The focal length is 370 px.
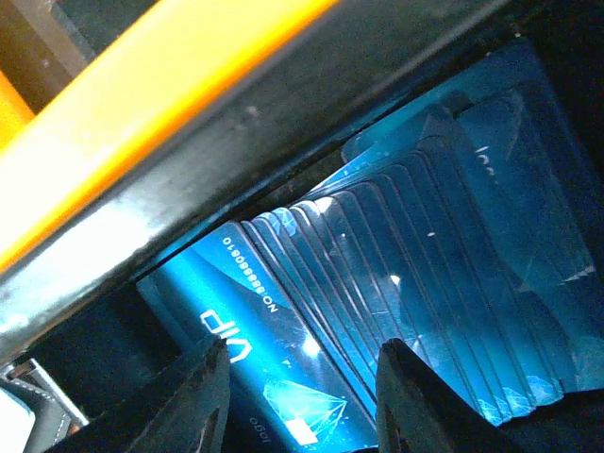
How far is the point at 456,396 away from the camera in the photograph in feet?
0.20

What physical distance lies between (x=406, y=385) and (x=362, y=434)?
66 mm

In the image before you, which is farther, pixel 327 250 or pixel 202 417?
pixel 327 250

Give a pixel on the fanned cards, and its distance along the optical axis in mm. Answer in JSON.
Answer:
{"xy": [302, 397], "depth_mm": 124}

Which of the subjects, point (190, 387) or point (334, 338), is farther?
point (334, 338)

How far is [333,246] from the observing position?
4.30 inches

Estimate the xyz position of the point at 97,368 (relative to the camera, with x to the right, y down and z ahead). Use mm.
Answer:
(-61, 43, 109)

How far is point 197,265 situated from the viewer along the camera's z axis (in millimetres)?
119

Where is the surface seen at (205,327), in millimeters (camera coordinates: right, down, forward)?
(-32, 35, 124)

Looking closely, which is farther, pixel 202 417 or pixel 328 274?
pixel 328 274

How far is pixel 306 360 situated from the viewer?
0.396ft

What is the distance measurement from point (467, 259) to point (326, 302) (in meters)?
0.04

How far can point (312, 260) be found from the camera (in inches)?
4.37

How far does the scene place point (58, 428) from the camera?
0.538 feet

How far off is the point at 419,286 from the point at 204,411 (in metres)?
0.07

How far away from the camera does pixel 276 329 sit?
4.71 inches

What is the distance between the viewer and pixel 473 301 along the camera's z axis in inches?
4.04
